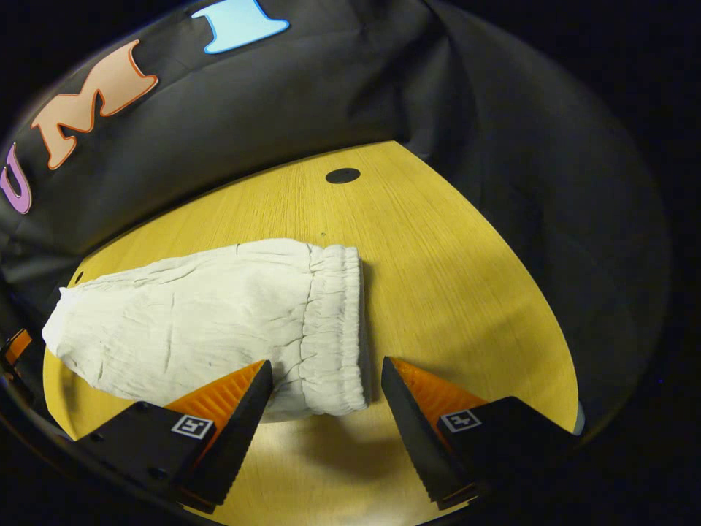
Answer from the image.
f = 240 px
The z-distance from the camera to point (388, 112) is 13.6 in.
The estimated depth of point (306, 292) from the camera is 7.1 in.
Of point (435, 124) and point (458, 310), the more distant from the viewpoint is point (435, 124).
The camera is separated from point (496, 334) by 6.1 in.
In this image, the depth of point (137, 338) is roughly 6.7 in.
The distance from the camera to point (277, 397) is 4.9 in.
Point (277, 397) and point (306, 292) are 3.7 in apart.
